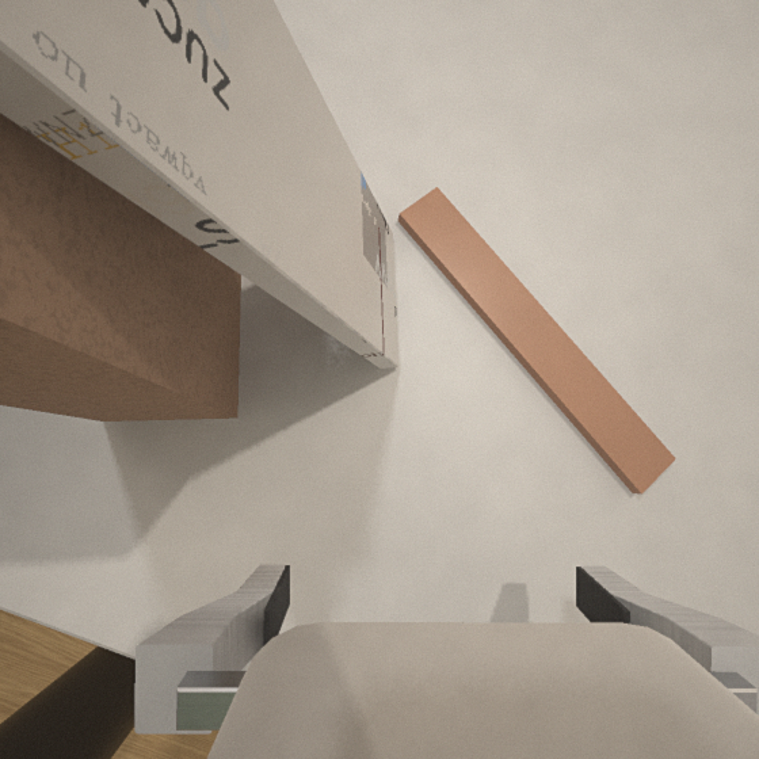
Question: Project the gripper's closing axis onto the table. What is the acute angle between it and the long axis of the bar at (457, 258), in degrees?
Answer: 50°.

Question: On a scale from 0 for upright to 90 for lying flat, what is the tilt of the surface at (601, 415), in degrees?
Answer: 90°.

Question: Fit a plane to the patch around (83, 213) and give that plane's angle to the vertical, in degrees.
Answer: 0°.

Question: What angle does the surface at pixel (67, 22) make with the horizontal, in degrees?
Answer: 68°.

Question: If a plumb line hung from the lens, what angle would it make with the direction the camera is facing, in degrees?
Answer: 12°.

